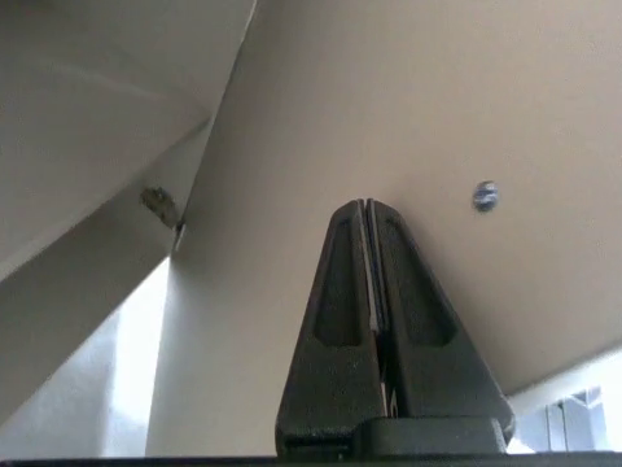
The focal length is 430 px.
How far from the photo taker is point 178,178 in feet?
1.769

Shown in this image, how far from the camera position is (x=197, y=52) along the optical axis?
0.409 metres

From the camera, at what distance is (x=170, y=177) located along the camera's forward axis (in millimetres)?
538

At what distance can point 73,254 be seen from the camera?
1.754 ft

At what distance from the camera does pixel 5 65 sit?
1.144 ft
